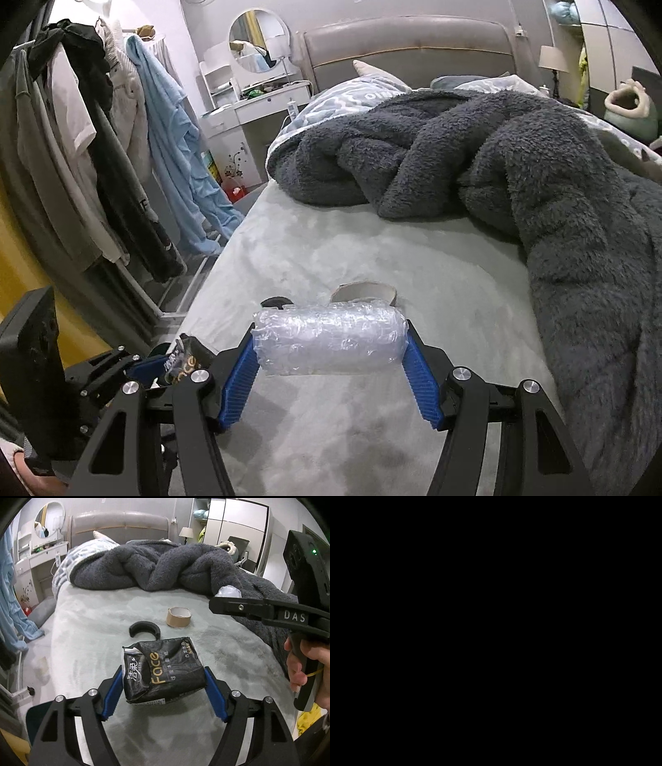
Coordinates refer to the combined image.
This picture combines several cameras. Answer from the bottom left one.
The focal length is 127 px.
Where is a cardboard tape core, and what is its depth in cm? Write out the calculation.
Pixel: (178, 617)
Edge pixels: (166, 616), (191, 618)
Span in pixels = √((191 - 166)² + (618 - 616)²) = 25 px
True span ≈ 4.5 cm
Depth = focal length · true span / span in pixels = 127 · 4.5 / 25 = 22.9 cm
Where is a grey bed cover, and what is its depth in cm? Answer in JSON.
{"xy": [86, 625], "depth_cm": 21.4}
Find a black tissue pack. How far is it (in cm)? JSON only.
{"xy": [163, 671], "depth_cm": 10.1}
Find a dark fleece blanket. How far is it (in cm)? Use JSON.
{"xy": [165, 566], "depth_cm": 31.6}
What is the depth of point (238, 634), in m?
0.242
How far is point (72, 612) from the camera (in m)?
0.244
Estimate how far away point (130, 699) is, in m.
0.084
